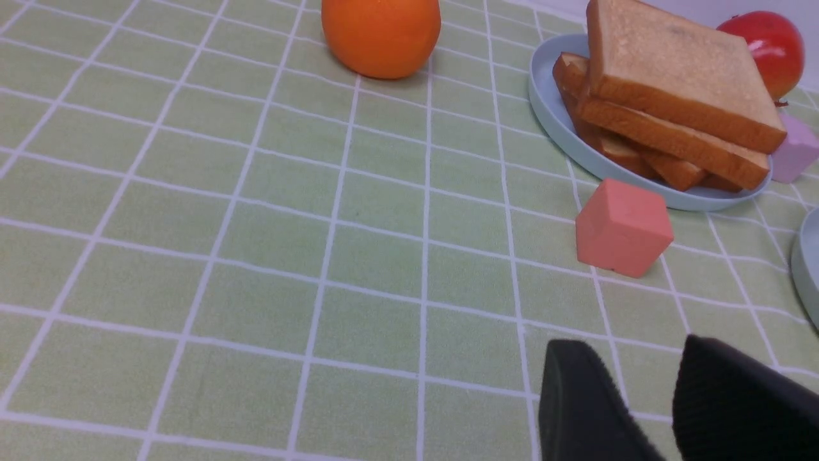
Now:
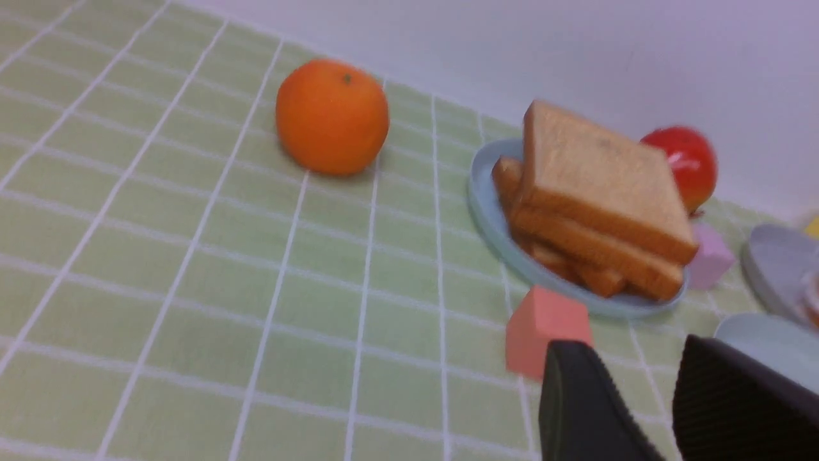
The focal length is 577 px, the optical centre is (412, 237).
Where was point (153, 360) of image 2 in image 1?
[225, 253]
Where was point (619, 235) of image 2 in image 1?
[697, 119]
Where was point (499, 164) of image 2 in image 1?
[561, 60]
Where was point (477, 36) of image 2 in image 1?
out of view
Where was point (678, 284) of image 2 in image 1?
[763, 173]
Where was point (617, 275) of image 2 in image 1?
[695, 167]
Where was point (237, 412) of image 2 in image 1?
[310, 300]
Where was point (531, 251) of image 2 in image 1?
[599, 146]
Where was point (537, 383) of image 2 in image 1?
[611, 273]
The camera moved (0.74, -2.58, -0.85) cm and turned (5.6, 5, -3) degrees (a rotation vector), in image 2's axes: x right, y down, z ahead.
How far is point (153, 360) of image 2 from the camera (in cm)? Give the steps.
Same point in image 1: (225, 253)
Lens distortion: small
Corrected for the turn = (225, 253) rotated by (-5.6, -5, 3) degrees = (164, 300)
Disparity in y = 300 - 360 = -60 px
Pixels from centre = 300 - 237 = 63 px
Depth = (focal length * move down - pixels from centre * move ahead) / disparity = (577 * (-2.58) - 63 * (-0.85)) / (-60) = (-1488.66 - (-53.55)) / (-60) = -1435.11 / (-60) = 23.9 cm
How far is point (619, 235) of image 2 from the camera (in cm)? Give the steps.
Same point in image 1: (697, 119)
Lens distortion: small
Corrected for the turn = (697, 119) rotated by (-5.6, -5, 3) degrees = (637, 193)
Disparity in y = 193 - 235 = -42 px
Pixels from centre = 193 - 237 = -44 px
Depth = (focal length * move down - pixels from centre * move ahead) / disparity = (577 * (-2.58) - (-44) * (-0.85)) / (-42) = (-1488.66 - 37.4) / (-42) = -1526.06 / (-42) = 36.3 cm
